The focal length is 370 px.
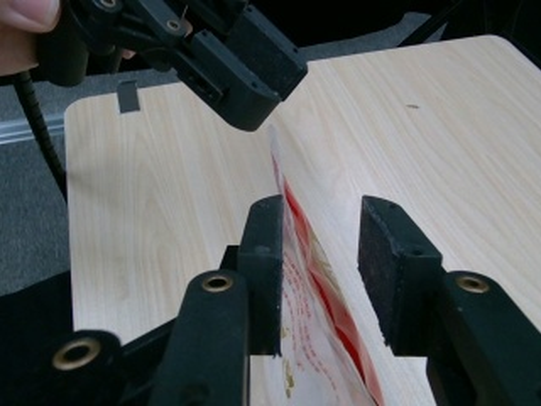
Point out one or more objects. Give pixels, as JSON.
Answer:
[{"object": "packet", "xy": [310, 279]}]

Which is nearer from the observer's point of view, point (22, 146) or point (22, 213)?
point (22, 213)

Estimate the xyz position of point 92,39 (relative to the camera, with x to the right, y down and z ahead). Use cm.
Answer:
(-6.4, -5.9, 13.5)

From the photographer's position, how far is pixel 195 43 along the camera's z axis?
140 mm

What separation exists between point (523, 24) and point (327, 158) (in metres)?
1.263

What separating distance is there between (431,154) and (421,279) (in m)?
0.349

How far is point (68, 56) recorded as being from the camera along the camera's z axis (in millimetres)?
204

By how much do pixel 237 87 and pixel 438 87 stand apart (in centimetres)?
38.7

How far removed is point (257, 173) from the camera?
36.2 centimetres

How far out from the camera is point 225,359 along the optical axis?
0.167 feet

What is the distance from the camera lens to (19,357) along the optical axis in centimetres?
32.8

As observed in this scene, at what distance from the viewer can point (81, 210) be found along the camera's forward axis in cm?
33.4

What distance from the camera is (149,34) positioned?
138mm

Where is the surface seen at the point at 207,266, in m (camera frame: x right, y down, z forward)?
(-0.052, 0.052, 0.308)

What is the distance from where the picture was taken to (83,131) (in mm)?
385

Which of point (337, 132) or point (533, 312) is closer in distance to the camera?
point (533, 312)

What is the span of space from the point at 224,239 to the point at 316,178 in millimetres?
110

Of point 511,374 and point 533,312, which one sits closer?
point 511,374
